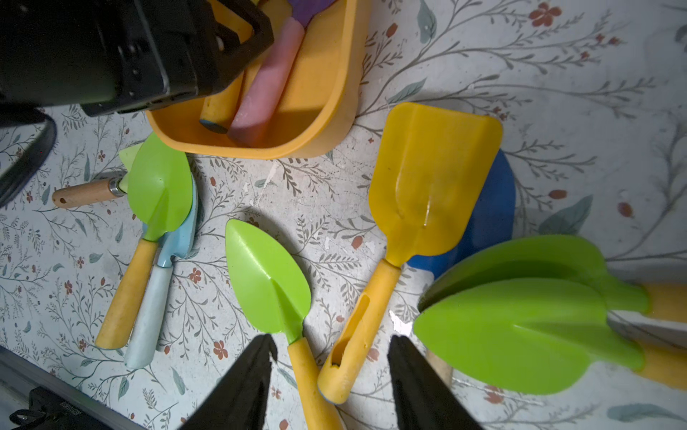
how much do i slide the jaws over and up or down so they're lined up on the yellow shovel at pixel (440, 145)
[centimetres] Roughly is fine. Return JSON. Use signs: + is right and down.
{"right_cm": 7, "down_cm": -5}
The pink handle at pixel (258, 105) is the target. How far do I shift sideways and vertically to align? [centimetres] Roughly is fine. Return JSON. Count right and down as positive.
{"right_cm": -6, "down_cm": -7}
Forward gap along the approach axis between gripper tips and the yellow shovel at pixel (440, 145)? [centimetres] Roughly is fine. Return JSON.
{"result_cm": 9}
